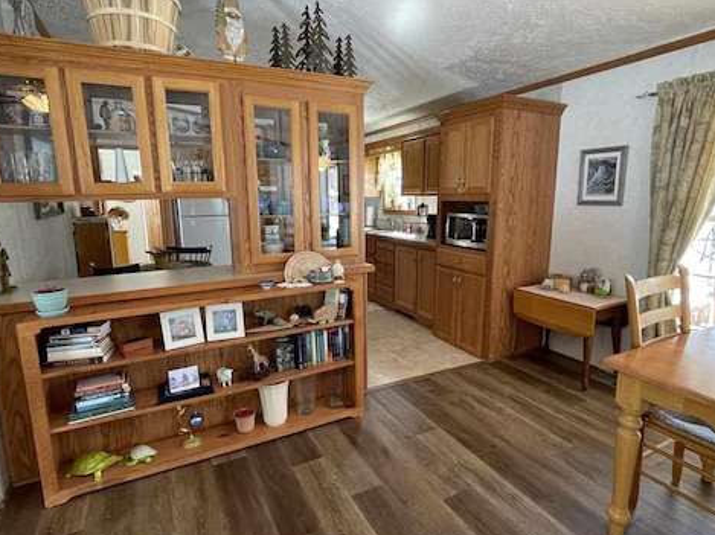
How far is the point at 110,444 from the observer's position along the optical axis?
2127mm

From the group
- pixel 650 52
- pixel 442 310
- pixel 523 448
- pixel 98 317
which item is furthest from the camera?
pixel 442 310

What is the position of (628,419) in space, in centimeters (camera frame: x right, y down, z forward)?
(106, 60, 154)

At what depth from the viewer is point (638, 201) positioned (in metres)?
2.89

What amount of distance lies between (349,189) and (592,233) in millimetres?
2107

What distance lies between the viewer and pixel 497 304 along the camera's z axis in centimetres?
336

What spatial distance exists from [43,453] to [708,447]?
110 inches

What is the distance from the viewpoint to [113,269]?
9.65 feet

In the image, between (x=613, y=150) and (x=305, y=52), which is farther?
(x=613, y=150)

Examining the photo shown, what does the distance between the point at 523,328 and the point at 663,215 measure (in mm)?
1403

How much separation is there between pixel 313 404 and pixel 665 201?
2684 mm

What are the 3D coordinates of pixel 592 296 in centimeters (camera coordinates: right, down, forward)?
(183, 22, 305)

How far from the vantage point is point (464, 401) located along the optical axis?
9.07 ft

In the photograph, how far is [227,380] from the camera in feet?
7.23

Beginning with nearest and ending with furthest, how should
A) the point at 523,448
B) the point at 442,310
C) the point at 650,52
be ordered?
the point at 523,448 → the point at 650,52 → the point at 442,310

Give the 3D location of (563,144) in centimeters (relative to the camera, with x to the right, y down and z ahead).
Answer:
(177, -107, 337)

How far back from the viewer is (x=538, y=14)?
2.28 metres

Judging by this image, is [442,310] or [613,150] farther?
[442,310]

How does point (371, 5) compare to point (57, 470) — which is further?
point (371, 5)

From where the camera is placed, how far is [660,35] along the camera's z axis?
2553 mm

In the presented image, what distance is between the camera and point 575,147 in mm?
3280

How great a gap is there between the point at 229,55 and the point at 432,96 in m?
2.67

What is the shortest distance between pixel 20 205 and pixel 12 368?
1022 mm
